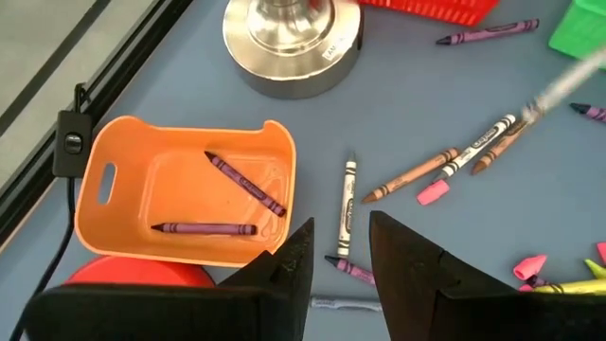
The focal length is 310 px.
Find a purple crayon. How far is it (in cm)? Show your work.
Position in the image: (525, 26)
Edges: (436, 42), (539, 24)
Apparent span = sqrt((539 - 436)^2 + (42 - 24)^2) = 105 px
Real span ≈ 9.2 cm
Distance = focal length * real span / apparent span = 310 * 9.2 / 105 = 27.2 cm
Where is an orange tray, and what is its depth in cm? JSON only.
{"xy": [171, 188], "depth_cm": 27.6}
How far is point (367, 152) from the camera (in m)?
0.270
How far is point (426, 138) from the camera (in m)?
0.268
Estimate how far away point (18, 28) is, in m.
1.472
